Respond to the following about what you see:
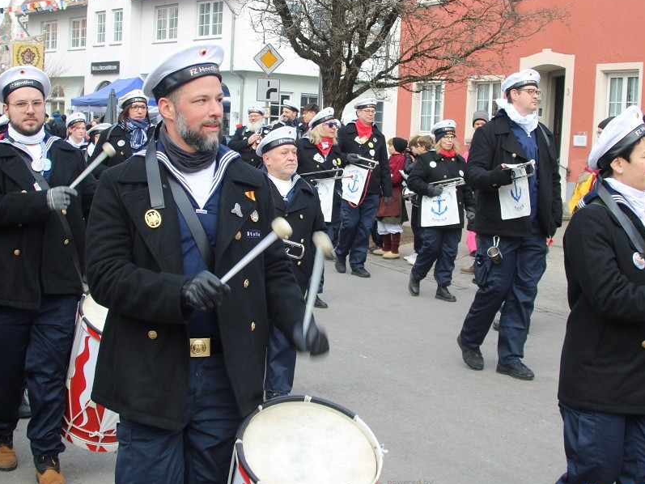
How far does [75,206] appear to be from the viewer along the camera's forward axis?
185 inches

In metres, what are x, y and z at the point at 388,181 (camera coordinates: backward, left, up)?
(-11.49, -0.89, 0.82)

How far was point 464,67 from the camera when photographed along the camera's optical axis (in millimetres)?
14706

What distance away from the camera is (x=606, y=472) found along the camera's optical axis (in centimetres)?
343

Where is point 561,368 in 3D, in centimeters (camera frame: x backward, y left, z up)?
(-362, -102, -54)

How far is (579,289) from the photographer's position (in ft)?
12.1

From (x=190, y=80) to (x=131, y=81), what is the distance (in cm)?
2423

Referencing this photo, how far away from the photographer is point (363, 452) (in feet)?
9.58

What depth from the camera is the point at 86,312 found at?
4588mm

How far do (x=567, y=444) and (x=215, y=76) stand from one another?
213cm

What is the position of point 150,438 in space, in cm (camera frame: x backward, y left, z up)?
(-289, 58, -67)

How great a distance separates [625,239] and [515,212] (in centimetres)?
293

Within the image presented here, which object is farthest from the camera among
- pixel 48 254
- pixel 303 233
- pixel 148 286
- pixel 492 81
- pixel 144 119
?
pixel 492 81

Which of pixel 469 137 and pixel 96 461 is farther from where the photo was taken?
pixel 469 137

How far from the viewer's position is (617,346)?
3.49 metres

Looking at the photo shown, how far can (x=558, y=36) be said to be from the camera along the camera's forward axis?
19.7m

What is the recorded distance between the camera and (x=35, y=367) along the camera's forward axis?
453 centimetres

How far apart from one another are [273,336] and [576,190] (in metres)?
5.70

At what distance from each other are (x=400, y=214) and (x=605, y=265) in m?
9.59

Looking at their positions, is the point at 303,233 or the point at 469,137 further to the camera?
the point at 469,137

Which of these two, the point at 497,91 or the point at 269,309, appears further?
the point at 497,91

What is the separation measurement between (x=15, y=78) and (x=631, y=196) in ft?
10.7

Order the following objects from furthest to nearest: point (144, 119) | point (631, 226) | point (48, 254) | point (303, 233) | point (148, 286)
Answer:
point (144, 119)
point (303, 233)
point (48, 254)
point (631, 226)
point (148, 286)
